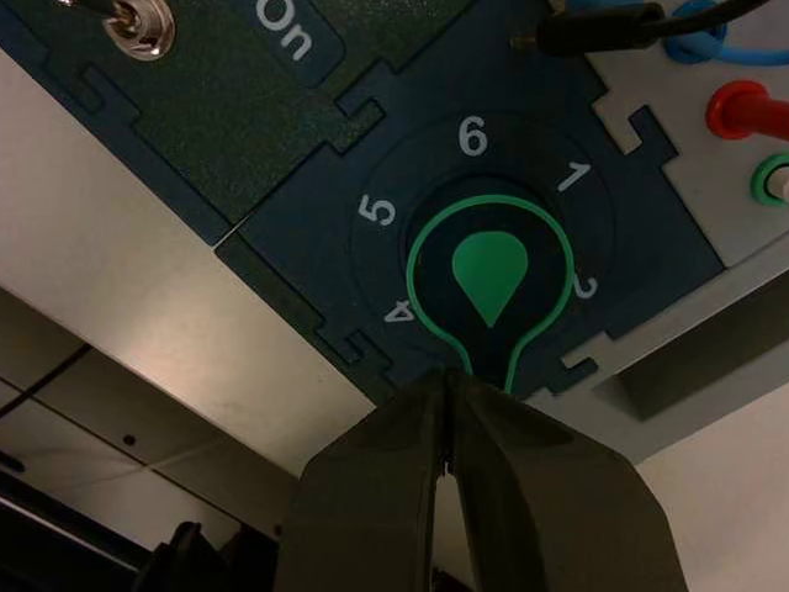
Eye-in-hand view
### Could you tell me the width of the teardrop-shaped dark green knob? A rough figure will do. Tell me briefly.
Just about 41 mm.

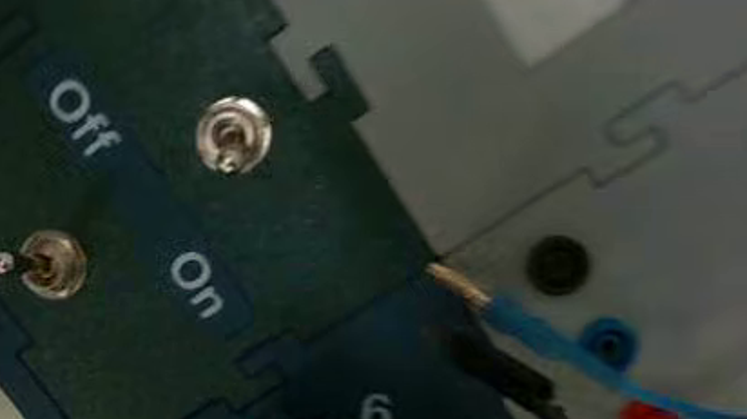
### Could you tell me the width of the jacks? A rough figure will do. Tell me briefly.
Just about 14 mm.

